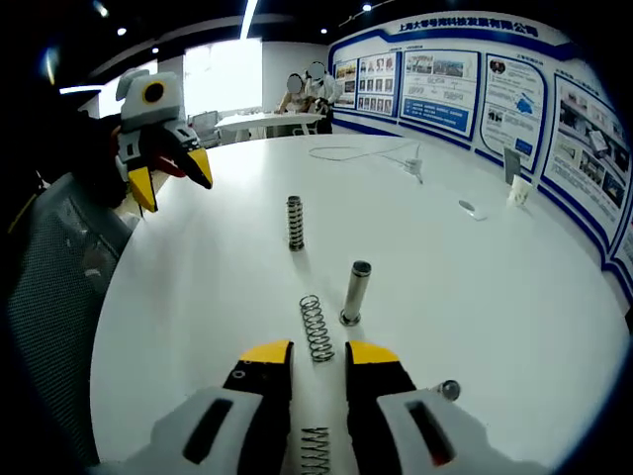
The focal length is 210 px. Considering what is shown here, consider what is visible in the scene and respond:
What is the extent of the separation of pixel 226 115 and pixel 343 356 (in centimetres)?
463.9

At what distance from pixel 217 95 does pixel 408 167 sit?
4.474m

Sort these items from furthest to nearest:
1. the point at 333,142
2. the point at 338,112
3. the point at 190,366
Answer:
the point at 338,112 → the point at 333,142 → the point at 190,366

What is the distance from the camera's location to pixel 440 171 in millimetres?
499

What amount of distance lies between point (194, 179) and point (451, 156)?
97.3 cm

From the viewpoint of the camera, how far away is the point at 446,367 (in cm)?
11.6

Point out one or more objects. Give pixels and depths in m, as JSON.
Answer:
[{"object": "loose spring", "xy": [316, 327], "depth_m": 0.148}, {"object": "white table", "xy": [495, 297], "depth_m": 0.164}, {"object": "bare metal pin", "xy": [354, 292], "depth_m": 0.128}]

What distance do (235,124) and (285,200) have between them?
1.987 m

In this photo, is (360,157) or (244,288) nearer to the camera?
(244,288)

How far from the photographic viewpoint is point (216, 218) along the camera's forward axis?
0.266 meters

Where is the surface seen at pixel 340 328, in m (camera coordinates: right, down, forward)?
(0.016, 0.063, 0.149)

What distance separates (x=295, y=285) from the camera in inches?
7.13

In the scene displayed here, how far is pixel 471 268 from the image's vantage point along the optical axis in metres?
0.200

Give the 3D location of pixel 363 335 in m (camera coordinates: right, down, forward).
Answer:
(0.032, 0.068, 0.143)

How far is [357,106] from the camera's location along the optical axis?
3.074 meters

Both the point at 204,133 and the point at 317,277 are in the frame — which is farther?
the point at 204,133

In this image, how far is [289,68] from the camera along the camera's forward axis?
3210 mm

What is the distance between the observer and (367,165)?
0.466m
